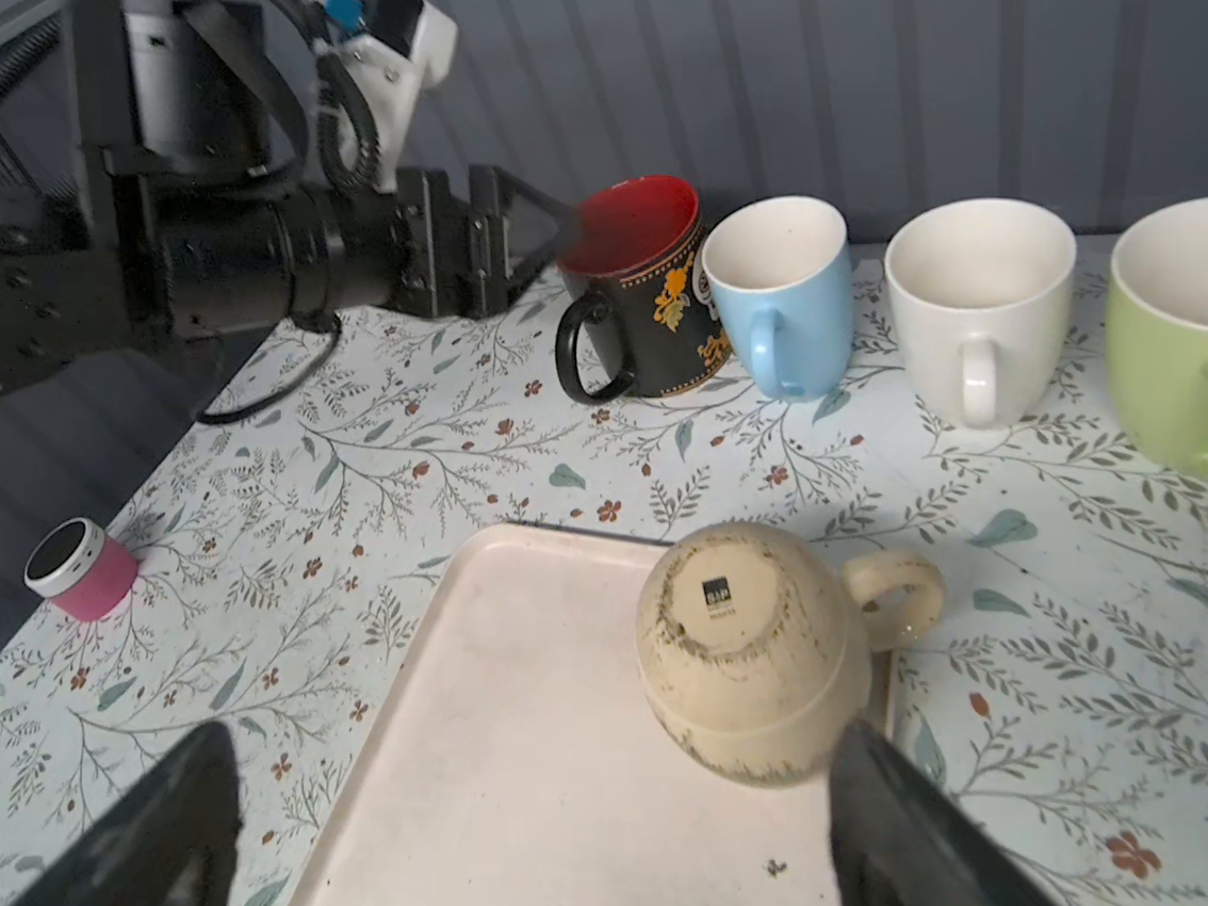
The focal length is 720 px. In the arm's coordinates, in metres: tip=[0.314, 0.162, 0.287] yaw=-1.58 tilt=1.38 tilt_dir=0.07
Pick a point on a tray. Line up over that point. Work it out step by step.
Tray: pixel (539, 861)
Spot straight below the gripper: below the image
Error right in the image ≈ -0.107 m
Error up in the image ≈ 0.085 m
Image right, in the arm's axes = (cos(yaw), sin(yaw)) = (cos(-1.58), sin(-1.58)) = (-0.009, -1.000)
Image up, in the arm's axes = (-sin(yaw), cos(yaw)) = (1.000, -0.009)
Move = error right * image right + error up * image up = -0.107 * (-0.009, -1.000) + 0.085 * (1.000, -0.009) = (0.086, 0.106) m
New position = tip + move = (0.314, 0.162) + (0.086, 0.106) = (0.400, 0.268) m
Length of the move = sqrt(0.086^2 + 0.106^2) = 0.136 m
Lined up before the move (within 0.02 m)? 0.136 >= 0.02, so no
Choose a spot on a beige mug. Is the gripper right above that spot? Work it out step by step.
Beige mug: pixel (758, 635)
Spot straight below the gripper: below the image
Error right in the image ≈ 0.021 m
Error up in the image ≈ 0.114 m
Image right, in the arm's axes = (cos(yaw), sin(yaw)) = (cos(-1.58), sin(-1.58)) = (-0.009, -1.000)
Image up, in the arm's axes = (-sin(yaw), cos(yaw)) = (1.000, -0.009)
Move = error right * image right + error up * image up = 0.021 * (-0.009, -1.000) + 0.114 * (1.000, -0.009) = (0.114, -0.022) m
New position = tip + move = (0.314, 0.162) + (0.114, -0.022) = (0.428, 0.140) m
Length of the move = sqrt(0.114^2 + (-0.022)^2) = 0.116 m
Lined up (within 0.02 m)? 0.116 >= 0.02, so no
